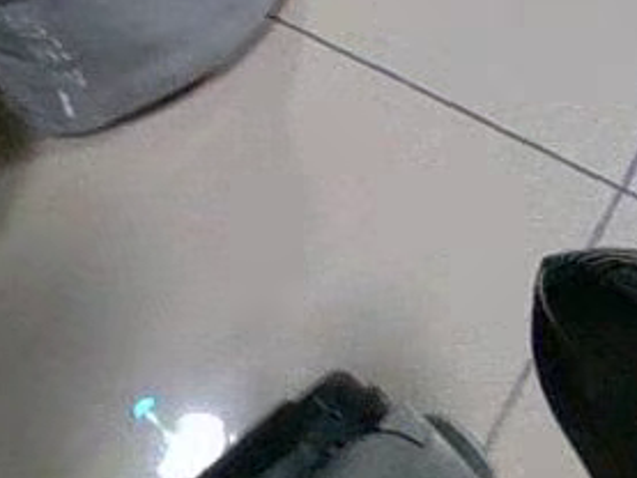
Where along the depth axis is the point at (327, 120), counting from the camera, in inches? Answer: 26in.
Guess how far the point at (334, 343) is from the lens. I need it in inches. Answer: 25in.
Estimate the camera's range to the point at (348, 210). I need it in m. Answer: 0.65m.
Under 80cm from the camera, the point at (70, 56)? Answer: Yes.
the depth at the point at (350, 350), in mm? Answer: 631mm.
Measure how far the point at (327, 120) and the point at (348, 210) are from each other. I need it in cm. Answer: 7cm.
